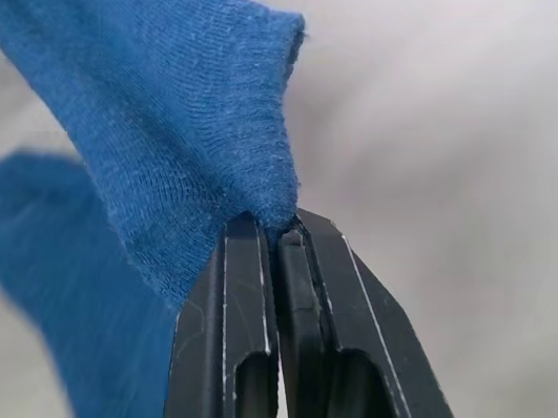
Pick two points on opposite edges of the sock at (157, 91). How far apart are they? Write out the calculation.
Actual span: about 7.4 cm
Endpoints: (73, 143), (286, 13)
Span in the image = sqrt((286 - 73)^2 + (143 - 13)^2) = 250 px
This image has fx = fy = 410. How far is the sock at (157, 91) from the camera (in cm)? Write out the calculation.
Distance = focal length * actual span / span in the image = 410 * 7.4 / 250 = 12.1 cm
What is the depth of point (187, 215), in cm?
10.3
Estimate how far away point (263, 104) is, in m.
0.098
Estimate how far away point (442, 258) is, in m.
0.152
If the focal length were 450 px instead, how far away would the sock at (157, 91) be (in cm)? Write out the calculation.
Distance = focal length * actual span / span in the image = 450 * 7.4 / 250 = 13.3 cm
